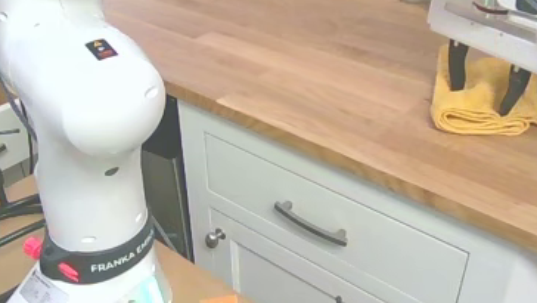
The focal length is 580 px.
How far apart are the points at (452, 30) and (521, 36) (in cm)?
10.4
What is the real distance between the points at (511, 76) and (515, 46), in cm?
4.7
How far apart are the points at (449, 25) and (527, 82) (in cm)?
12.9
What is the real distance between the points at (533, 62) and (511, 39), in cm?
4.1
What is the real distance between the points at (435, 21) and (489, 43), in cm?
8.9
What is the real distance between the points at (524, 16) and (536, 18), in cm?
1.4
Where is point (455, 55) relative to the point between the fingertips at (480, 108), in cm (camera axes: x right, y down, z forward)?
-4.1, -7.6, -1.3
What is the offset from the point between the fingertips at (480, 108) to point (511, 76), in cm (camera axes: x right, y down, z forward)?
1.1, -4.0, -7.8
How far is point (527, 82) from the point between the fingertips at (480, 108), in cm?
9.1
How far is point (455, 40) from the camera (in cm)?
81.8
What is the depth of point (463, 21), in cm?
78.4
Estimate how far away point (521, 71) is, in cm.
74.8
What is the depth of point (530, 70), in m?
0.741
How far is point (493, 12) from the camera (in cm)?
72.8
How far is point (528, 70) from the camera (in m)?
0.739
